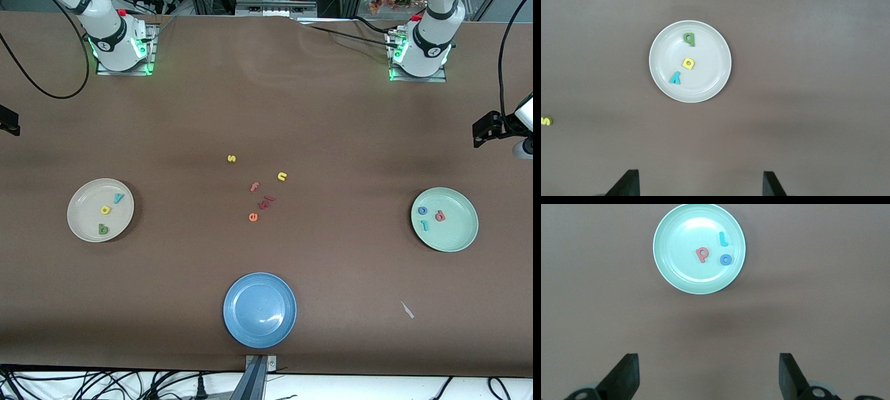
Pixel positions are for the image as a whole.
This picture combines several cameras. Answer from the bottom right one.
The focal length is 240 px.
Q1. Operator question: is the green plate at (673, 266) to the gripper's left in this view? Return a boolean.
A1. true

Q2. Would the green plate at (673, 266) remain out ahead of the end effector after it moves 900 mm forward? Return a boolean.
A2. false

